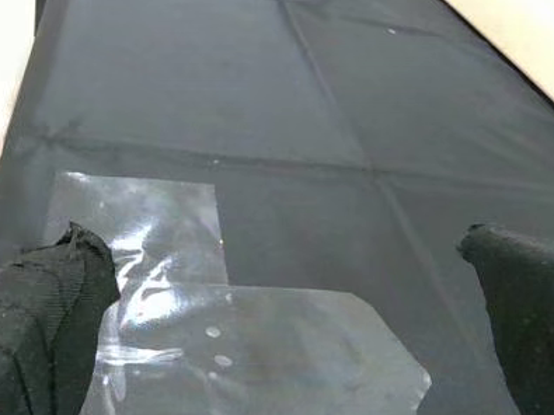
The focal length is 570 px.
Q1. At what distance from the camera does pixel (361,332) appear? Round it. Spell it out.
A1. seven inches

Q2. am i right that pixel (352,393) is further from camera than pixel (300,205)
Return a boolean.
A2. false

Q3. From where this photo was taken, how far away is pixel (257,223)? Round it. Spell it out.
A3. nine inches

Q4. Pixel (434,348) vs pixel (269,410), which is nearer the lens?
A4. pixel (269,410)

